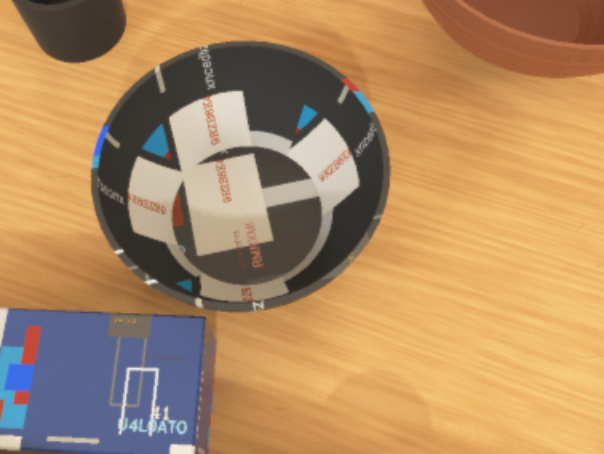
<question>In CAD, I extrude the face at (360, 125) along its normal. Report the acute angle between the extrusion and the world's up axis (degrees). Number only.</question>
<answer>75</answer>
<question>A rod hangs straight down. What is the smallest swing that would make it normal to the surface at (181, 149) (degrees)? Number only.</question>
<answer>59</answer>
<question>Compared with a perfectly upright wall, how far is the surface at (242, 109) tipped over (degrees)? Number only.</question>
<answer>28</answer>
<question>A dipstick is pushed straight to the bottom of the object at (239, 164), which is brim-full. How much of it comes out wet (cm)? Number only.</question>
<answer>4</answer>
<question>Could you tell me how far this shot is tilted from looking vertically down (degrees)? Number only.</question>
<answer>22</answer>
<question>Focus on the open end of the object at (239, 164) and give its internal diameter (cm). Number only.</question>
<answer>10</answer>
